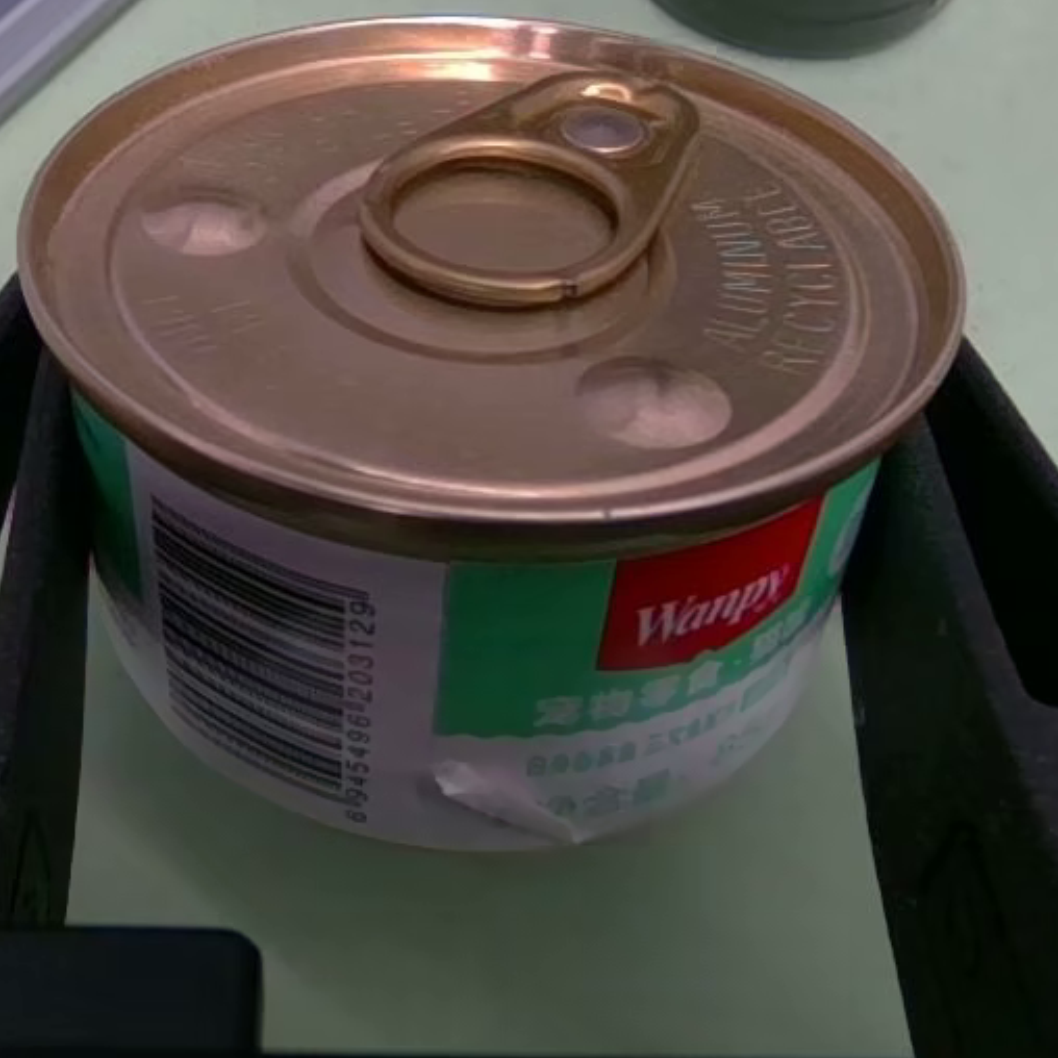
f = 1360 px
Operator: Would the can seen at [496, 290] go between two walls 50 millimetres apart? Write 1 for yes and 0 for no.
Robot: 0
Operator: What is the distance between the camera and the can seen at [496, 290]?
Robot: approximately 97 millimetres
